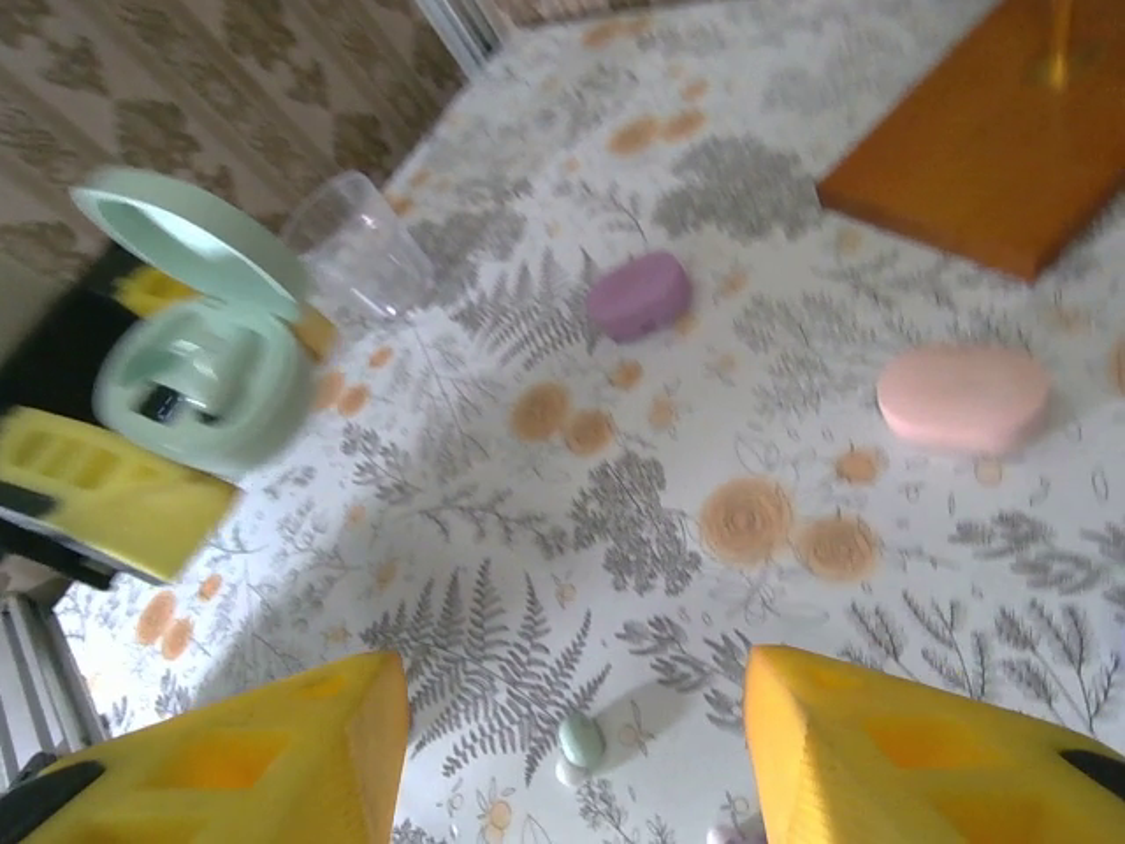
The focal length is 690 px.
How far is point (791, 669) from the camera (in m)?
0.081
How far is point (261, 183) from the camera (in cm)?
67.5
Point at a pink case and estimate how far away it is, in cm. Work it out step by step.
Location: (974, 400)
Edge pixels: (955, 449), (968, 346)
Size in pixels = sqrt((968 - 955)^2 + (449 - 346)^2) = 104 px
Actual size ≈ 4.2 cm
Distance = focal length * actual size / size in pixels = 690 * 4.2 / 104 = 27.9 cm
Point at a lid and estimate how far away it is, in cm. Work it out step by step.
Location: (178, 227)
Edge pixels: (88, 177), (303, 296)
Size in pixels = sqrt((303 - 88)^2 + (296 - 177)^2) = 246 px
Actual size ≈ 5.4 cm
Distance = focal length * actual size / size in pixels = 690 * 5.4 / 246 = 15.1 cm
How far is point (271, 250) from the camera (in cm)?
14.4
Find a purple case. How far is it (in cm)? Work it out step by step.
Location: (642, 298)
Edge pixels: (593, 321), (686, 274)
Size in pixels = sqrt((686 - 593)^2 + (321 - 274)^2) = 104 px
Actual size ≈ 5.7 cm
Distance = focal length * actual size / size in pixels = 690 * 5.7 / 104 = 37.8 cm
